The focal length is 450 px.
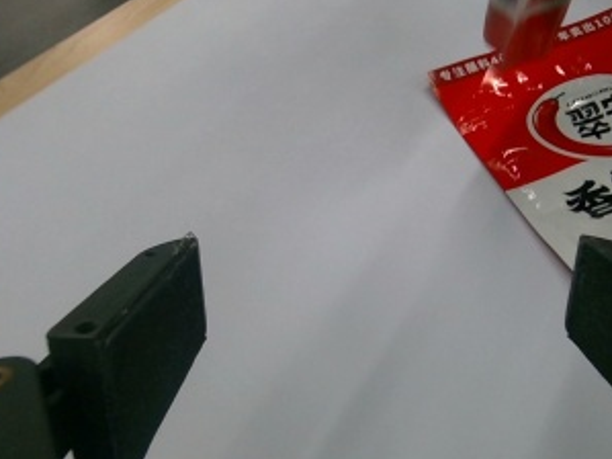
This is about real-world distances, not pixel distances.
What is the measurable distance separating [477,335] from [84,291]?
0.194 metres

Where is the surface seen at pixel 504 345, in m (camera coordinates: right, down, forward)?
(0.085, 0.050, 0.184)

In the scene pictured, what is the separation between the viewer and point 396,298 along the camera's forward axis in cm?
20.5

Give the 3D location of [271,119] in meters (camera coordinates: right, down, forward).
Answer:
(-0.022, -0.071, 0.289)

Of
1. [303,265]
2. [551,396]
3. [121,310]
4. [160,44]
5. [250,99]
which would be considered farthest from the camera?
[160,44]

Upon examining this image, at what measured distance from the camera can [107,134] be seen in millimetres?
307

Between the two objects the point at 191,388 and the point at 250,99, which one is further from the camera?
the point at 250,99

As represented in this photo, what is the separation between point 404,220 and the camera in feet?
0.751

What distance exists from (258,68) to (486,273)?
8.55 inches

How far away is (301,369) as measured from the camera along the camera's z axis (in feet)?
0.634

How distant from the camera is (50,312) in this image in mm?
231

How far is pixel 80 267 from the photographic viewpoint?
24.5cm

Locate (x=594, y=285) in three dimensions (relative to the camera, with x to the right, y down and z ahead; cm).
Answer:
(5.7, 1.1, 8.3)

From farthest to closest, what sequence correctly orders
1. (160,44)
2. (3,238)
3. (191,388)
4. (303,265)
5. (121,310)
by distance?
(160,44) > (3,238) > (303,265) > (191,388) > (121,310)

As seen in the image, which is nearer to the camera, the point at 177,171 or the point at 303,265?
the point at 303,265

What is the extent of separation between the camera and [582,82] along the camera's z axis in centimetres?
26.1

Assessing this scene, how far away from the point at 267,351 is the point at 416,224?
0.319 feet

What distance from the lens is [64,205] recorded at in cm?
27.3

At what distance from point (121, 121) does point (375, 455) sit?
0.262 m

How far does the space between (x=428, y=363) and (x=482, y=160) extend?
0.120 meters

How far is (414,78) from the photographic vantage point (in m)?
0.292

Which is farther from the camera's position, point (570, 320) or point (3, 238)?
point (3, 238)
